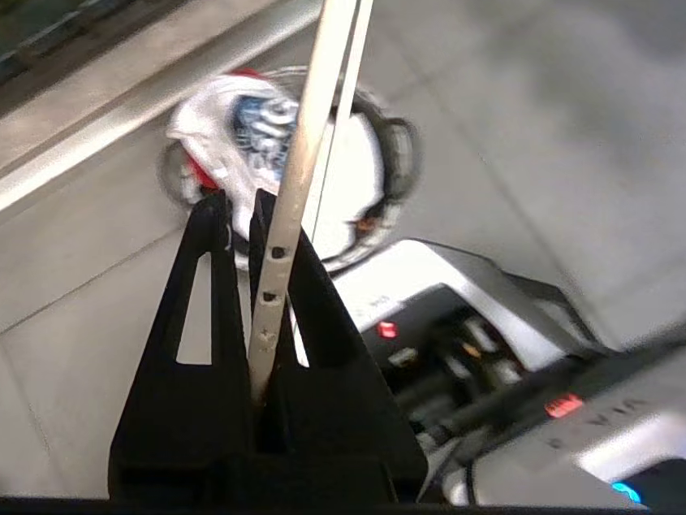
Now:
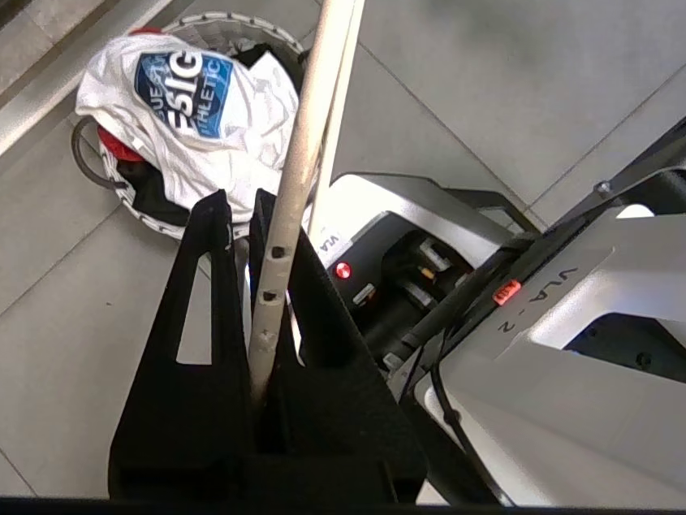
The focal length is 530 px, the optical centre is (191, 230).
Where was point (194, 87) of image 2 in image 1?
[281, 134]
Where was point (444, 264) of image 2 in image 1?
[491, 347]
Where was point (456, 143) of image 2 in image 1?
[529, 229]
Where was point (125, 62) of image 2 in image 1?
[222, 99]
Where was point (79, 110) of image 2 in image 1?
[171, 132]
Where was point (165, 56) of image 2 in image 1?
[260, 101]
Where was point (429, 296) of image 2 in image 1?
[465, 371]
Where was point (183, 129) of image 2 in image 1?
[260, 170]
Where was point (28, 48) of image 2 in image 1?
[139, 66]
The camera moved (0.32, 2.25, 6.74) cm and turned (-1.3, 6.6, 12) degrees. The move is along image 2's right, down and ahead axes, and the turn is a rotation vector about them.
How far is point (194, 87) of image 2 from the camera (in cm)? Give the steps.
Same point in image 1: (281, 134)
Lens distortion: small
Corrected for the turn = (281, 134) rotated by (1.3, -6.6, -12) degrees = (197, 112)
Disparity in y = 112 - 87 = 25 px
Pixels from centre = 112 - 230 = -118 px
Depth = (focal length * move down - pixels from centre * move ahead) / disparity = (530 * 2.25 - (-118) * 6.74) / 25 = (1192.5 - (-795.32)) / 25 = 1987.82 / 25 = 79.5 cm
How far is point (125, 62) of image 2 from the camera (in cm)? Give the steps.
Same point in image 1: (222, 99)
Lens distortion: small
Corrected for the turn = (222, 99) rotated by (1.3, -6.6, -12) degrees = (132, 89)
Disparity in y = 89 - 62 = 27 px
Pixels from centre = 89 - 230 = -141 px
Depth = (focal length * move down - pixels from centre * move ahead) / disparity = (530 * 2.25 - (-141) * 6.74) / 27 = (1192.5 - (-950.34)) / 27 = 2142.84 / 27 = 79.4 cm
